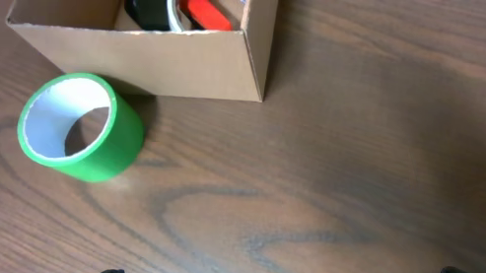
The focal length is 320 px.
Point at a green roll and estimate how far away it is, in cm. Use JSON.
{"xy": [79, 93], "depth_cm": 30.3}
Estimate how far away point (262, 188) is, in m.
0.29
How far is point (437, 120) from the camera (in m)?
0.30
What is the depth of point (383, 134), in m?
0.30
